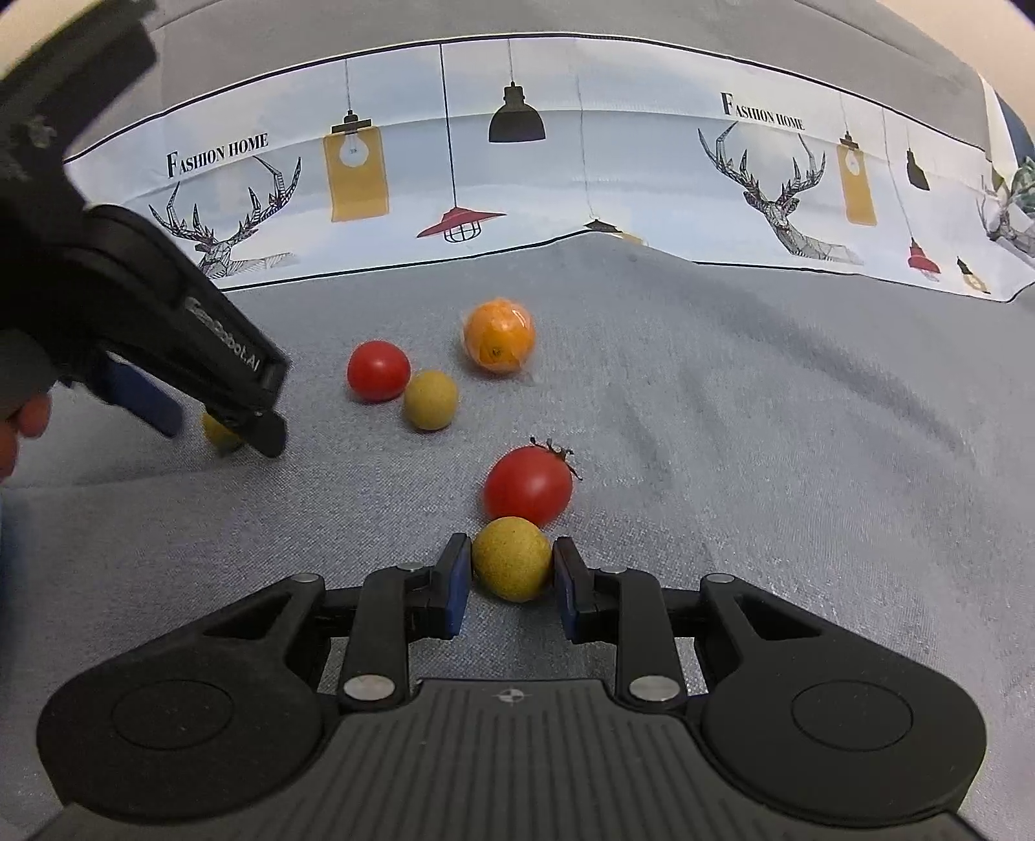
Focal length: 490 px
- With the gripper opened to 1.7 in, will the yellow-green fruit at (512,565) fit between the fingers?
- Yes
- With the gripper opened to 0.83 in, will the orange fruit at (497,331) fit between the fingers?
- No
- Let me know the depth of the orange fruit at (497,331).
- The orange fruit at (497,331) sits about 23.3 cm away.
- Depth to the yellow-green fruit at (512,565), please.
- 12.9 cm or so.
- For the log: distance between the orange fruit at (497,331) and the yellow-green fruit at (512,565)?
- I get 13.4 cm.
